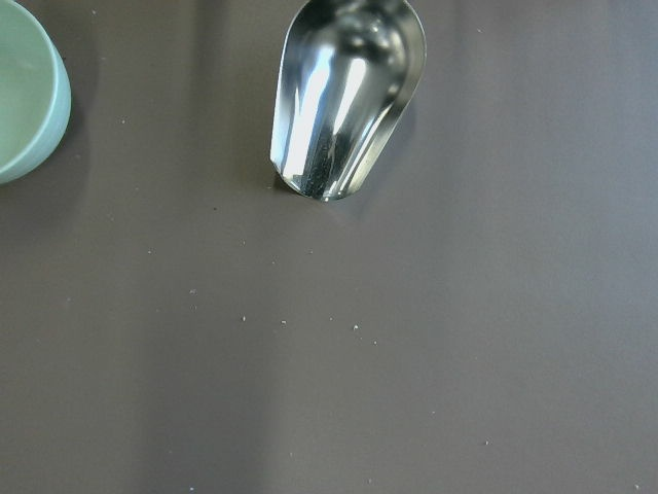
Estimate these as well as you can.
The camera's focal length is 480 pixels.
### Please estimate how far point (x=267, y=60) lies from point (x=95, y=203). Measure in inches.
Approximately 6.6 in.

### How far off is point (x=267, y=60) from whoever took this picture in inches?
Approximately 14.2 in.

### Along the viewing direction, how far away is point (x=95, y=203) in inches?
Approximately 13.8 in.

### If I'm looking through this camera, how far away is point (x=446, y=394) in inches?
Approximately 13.3 in.

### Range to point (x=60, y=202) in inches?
Approximately 13.8 in.

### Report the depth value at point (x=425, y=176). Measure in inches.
Approximately 13.9 in.

